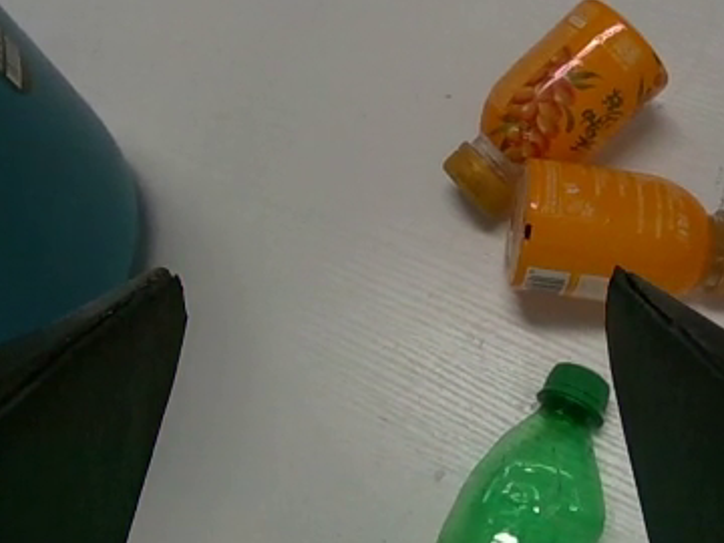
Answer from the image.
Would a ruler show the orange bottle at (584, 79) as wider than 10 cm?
no
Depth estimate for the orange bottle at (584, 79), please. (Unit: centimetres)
38.8 cm
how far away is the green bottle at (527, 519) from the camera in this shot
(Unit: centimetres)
32.2 cm
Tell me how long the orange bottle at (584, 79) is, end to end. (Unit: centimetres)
11.7 cm
